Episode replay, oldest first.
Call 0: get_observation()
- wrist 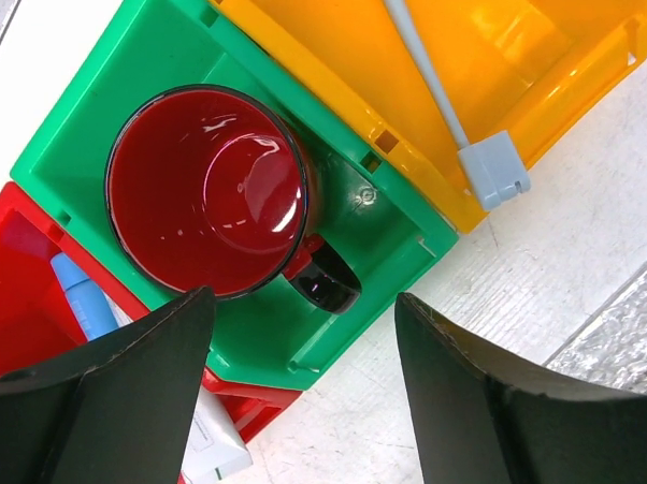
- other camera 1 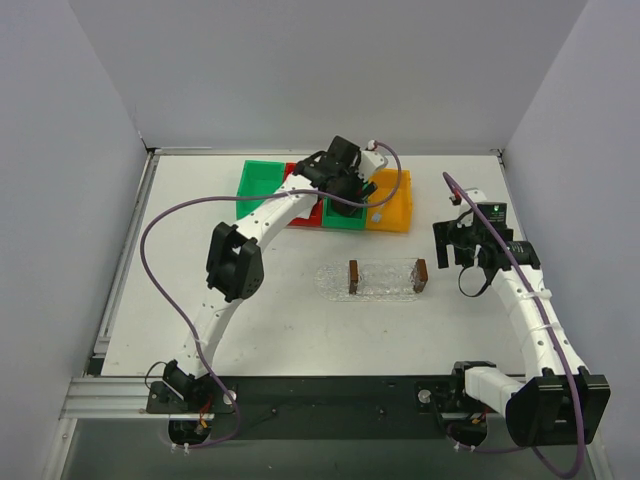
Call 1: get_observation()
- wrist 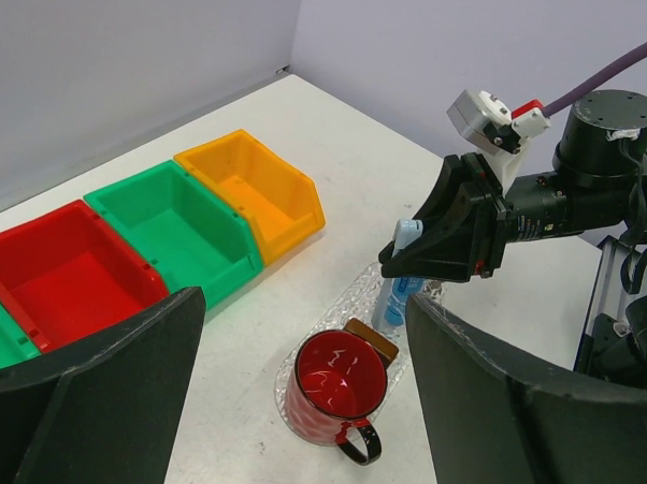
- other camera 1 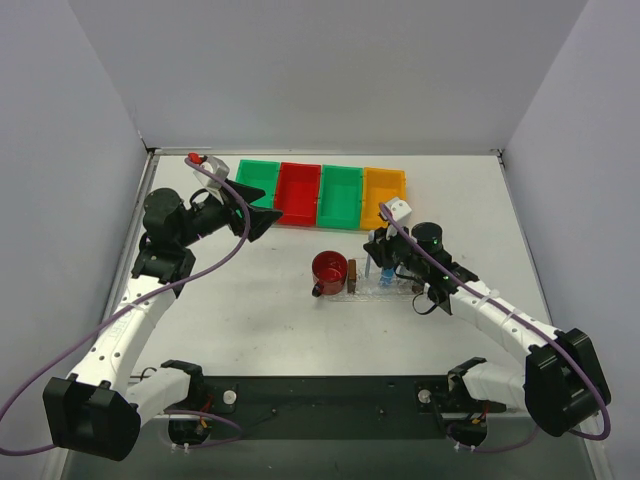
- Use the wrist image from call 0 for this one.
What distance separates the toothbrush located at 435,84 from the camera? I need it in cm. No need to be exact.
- 19cm.
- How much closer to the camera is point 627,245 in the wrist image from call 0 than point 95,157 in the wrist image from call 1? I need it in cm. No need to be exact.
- 41cm.
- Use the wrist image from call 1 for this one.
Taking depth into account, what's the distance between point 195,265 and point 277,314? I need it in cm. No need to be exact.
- 12cm.
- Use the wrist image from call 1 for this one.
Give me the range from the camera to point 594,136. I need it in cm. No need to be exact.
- 31cm.
